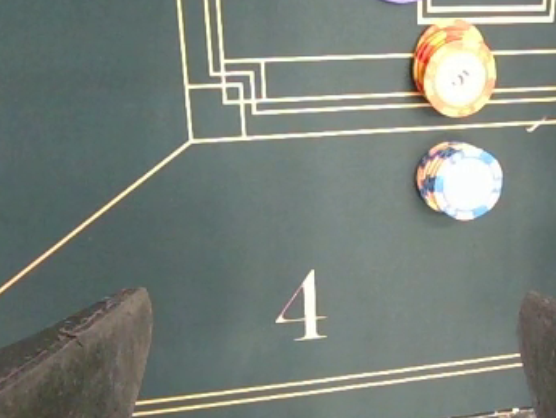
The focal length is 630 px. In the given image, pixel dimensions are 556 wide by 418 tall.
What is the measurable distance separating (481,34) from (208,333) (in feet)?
0.741

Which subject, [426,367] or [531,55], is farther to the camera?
[426,367]

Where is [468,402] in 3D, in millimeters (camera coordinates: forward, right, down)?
(400, 125, 127)

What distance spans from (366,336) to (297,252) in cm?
7.0

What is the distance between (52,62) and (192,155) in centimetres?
8.0

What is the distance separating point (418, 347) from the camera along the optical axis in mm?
385

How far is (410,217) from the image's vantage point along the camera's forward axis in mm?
361

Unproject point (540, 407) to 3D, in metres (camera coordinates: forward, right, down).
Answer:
(0.130, 0.057, 0.043)

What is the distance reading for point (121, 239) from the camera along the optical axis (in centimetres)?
34.7

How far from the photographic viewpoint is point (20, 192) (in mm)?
335

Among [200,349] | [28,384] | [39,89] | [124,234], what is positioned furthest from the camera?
[200,349]

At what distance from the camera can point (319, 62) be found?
13.08 inches

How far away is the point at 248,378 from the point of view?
37.8 cm

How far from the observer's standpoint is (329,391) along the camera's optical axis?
1.268ft

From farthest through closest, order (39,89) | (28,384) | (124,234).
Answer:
(124,234)
(39,89)
(28,384)

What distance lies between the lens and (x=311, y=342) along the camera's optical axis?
0.376 meters

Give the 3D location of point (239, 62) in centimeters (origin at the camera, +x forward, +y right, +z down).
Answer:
(32.8, -1.9, -7.5)

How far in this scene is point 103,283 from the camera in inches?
13.90

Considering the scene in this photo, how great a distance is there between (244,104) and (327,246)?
92mm

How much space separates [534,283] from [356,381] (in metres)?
0.127

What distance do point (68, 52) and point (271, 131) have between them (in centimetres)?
10.6

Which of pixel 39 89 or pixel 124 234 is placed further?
pixel 124 234
